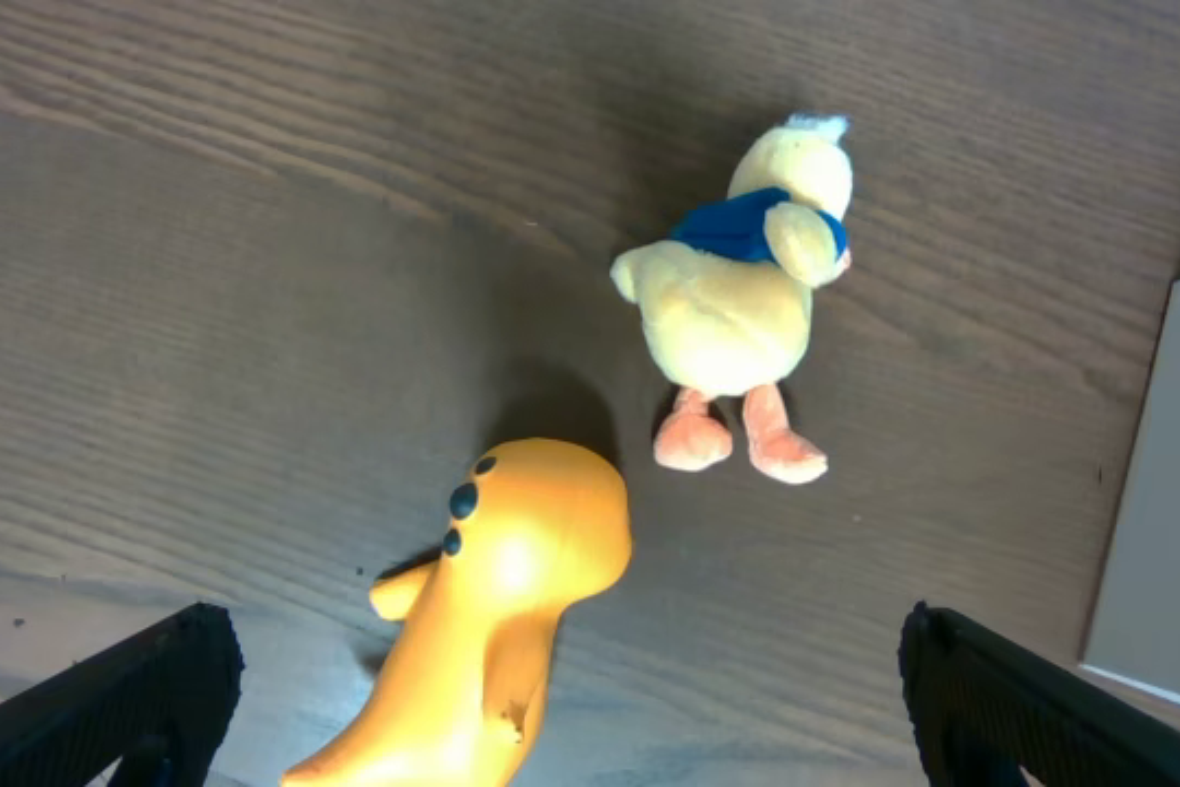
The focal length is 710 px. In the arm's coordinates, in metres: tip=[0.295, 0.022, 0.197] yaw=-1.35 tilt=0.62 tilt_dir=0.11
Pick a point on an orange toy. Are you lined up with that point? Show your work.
Orange toy: at (536, 545)
Spot straight below the gripper: (527, 562)
Gap right in the image ≈ 0.002 m
Gap up in the image ≈ 0.006 m
Image right, in the arm's axes = (cos(yaw), sin(yaw)) = (cos(-1.35), sin(-1.35)) = (0.219, -0.976)
Image up, in the arm's axes = (-sin(yaw), cos(yaw)) = (0.976, 0.219)
Move = gap right × image right + gap up × image up = 0.002 × (0.219, -0.976) + 0.006 × (0.976, 0.219) = (0.006, -0.001) m
Target = tip + move = (0.295, 0.022) + (0.006, -0.001) = (0.301, 0.021) m
Distance to move = √(0.006² + (-0.001)²) = 0.006 m
Lined up (within 0.02 m)? 0.006 < 0.02, so yes
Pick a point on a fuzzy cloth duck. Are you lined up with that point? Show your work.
Fuzzy cloth duck: at (720, 283)
Spot straight below the gripper: (527, 562)
Gap right in the image ≈ 0.067 m
Gap up in the image ≈ 0.098 m
Image right, in the arm's axes = (cos(yaw), sin(yaw)) = (cos(-1.35), sin(-1.35)) = (0.219, -0.976)
Image up, in the arm's axes = (-sin(yaw), cos(yaw)) = (0.976, 0.219)
Move = gap right × image right + gap up × image up = 0.067 × (0.219, -0.976) + 0.098 × (0.976, 0.219) = (0.110, -0.044) m
Target = tip + move = (0.295, 0.022) + (0.110, -0.044) = (0.405, -0.022) m
Distance to move = √(0.110² + (-0.044)²) = 0.118 m
Lined up (within 0.02 m)? 0.118 ≥ 0.02, so no
